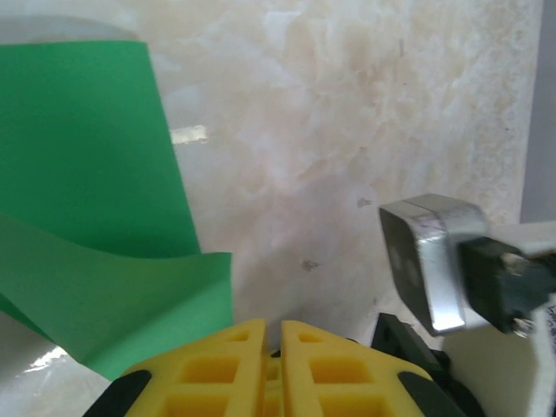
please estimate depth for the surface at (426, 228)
9.9 centimetres

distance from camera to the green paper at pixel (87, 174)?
9.3 centimetres

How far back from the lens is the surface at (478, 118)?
31.6 centimetres

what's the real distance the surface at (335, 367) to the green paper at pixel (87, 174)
8.0 centimetres

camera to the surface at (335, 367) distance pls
7.2 centimetres

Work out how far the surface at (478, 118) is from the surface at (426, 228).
27.8 centimetres

